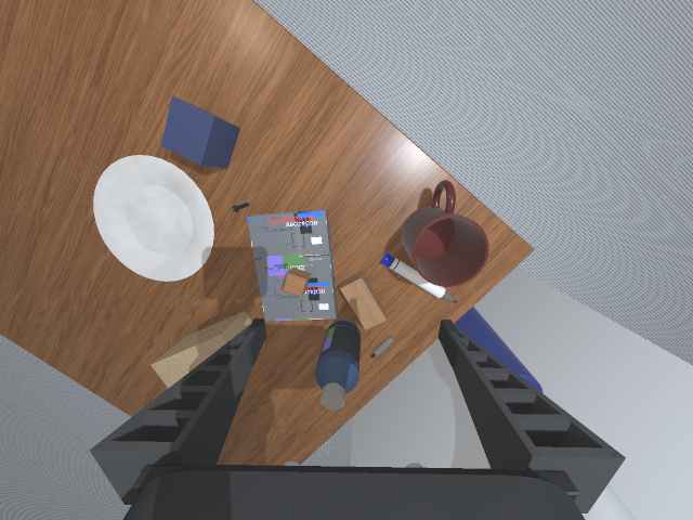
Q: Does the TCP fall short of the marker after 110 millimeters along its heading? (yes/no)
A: Yes
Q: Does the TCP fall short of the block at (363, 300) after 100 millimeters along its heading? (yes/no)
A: Yes
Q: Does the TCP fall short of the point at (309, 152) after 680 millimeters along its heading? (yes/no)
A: No
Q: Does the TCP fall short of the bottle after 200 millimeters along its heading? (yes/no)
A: No
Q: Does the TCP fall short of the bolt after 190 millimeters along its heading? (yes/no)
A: Yes
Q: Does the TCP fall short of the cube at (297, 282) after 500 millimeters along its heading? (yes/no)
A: No
